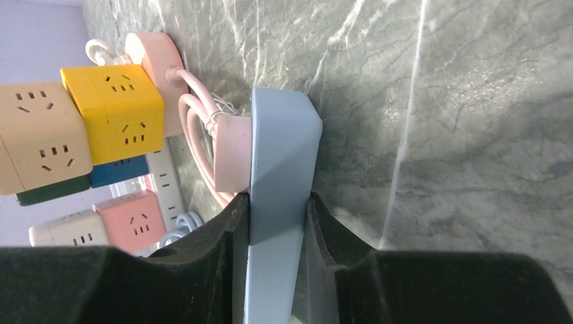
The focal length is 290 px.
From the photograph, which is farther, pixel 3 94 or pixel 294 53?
pixel 3 94

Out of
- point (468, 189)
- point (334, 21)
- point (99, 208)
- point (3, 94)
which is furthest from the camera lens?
point (99, 208)

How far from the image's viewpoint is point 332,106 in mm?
137

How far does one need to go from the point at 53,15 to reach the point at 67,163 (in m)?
0.62

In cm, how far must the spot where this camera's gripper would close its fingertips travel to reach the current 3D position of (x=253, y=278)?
4.6

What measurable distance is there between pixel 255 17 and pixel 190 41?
3.92 inches

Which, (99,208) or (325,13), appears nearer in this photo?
(325,13)

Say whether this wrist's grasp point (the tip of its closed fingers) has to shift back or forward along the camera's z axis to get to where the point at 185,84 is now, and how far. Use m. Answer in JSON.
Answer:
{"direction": "forward", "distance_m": 0.100}

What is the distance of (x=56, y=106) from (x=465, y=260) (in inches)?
10.22

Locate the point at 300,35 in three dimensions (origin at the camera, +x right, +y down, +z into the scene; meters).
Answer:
(0.004, -0.061, 0.142)

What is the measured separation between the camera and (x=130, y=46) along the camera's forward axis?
0.868 feet

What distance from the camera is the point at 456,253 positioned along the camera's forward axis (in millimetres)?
33

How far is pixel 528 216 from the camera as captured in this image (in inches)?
3.42

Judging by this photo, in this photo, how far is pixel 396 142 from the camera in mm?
115

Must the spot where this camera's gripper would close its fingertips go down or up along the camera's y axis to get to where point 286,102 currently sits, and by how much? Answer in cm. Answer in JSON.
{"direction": "up", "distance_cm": 4.2}

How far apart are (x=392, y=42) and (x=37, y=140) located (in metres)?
0.22

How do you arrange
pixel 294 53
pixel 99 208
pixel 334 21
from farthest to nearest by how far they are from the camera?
pixel 99 208 → pixel 294 53 → pixel 334 21

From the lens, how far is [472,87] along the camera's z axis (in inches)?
3.54

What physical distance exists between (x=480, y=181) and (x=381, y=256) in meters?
0.08

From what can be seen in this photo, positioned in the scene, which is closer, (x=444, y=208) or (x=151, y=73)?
(x=444, y=208)

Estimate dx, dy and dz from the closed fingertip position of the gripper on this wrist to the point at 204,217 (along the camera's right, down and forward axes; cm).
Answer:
(-9.1, 4.4, 17.4)

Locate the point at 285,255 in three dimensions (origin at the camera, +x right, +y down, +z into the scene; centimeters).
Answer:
(-0.3, 4.8, 14.9)

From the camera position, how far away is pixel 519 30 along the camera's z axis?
7.8cm

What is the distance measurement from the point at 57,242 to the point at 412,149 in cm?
34.2

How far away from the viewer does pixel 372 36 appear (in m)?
0.11

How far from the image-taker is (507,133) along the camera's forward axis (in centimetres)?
8.6

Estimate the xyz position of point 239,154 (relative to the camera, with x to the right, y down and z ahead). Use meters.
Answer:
(-0.022, -0.002, 0.123)
